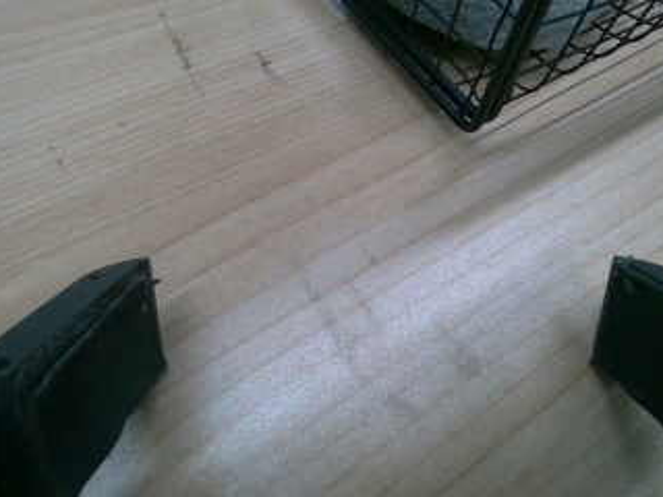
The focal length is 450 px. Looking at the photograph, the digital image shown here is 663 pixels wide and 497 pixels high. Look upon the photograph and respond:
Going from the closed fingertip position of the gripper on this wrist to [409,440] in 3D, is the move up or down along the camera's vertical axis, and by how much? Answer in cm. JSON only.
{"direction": "down", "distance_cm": 3.0}

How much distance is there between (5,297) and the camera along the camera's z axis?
10.2 cm

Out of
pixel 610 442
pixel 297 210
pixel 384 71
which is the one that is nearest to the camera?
pixel 610 442

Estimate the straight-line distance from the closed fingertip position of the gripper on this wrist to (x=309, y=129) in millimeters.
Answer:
44

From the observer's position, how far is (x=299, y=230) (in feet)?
0.357

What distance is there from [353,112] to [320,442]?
8.5 centimetres

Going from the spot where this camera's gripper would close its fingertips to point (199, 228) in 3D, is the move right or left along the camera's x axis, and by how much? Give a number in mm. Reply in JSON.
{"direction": "left", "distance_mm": 41}

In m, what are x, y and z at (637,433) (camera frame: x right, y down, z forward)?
(0.060, 0.037, 0.088)

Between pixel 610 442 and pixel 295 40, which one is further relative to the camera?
pixel 295 40

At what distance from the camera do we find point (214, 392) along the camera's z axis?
3.63 inches

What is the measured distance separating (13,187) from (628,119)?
16.6 cm

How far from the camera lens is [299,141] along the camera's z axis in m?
0.121

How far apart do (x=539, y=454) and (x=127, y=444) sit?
8.1cm

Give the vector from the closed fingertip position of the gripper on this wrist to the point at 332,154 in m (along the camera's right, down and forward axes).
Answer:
(-0.009, -0.032, 0.005)

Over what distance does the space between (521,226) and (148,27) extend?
0.126 metres

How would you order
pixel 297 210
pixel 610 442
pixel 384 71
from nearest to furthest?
pixel 610 442, pixel 297 210, pixel 384 71

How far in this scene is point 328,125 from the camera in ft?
0.405

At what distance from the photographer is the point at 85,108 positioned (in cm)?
12.6

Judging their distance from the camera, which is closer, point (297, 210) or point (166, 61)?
point (297, 210)

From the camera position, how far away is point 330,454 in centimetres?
8.7

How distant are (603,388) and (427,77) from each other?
0.085 m

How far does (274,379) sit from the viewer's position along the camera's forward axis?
0.306 feet

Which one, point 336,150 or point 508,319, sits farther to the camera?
point 336,150

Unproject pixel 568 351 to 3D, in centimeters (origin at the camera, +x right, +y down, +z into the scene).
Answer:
(5.1, 2.2, 9.6)

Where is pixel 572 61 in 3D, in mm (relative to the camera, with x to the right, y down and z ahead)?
(72, -56, 133)

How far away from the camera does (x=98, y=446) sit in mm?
66

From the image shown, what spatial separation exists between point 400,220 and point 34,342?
79mm
